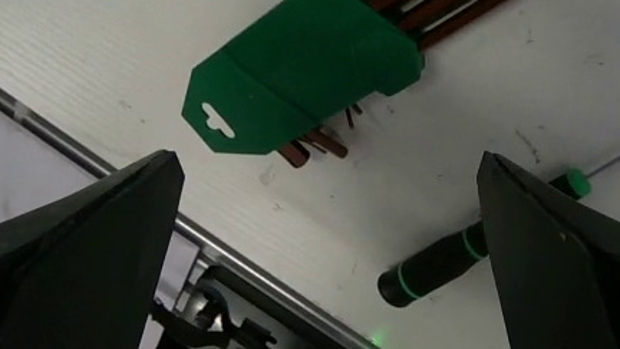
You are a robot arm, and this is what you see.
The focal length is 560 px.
is the thin black screwdriver located at (x=467, y=254) on the gripper's right side
Yes or no?
Answer: Yes.
Along the approach direction, how far is the thin black screwdriver located at (x=467, y=254) past the fingertips?
Answer: 1.0 centimetres.
